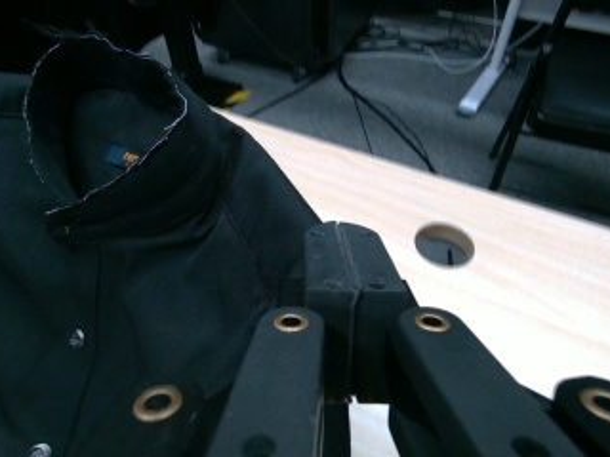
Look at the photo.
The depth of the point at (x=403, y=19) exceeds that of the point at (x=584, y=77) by 109.4 cm.
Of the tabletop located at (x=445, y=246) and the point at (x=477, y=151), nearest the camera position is the tabletop located at (x=445, y=246).
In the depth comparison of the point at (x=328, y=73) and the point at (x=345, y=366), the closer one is the point at (x=345, y=366).
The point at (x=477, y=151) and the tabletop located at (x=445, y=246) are 118.3 cm apart.
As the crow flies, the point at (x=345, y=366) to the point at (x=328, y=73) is 185.5 cm.
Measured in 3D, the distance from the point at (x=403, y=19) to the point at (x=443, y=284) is 205.2 cm.
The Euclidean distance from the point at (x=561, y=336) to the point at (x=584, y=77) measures 89.6 cm.
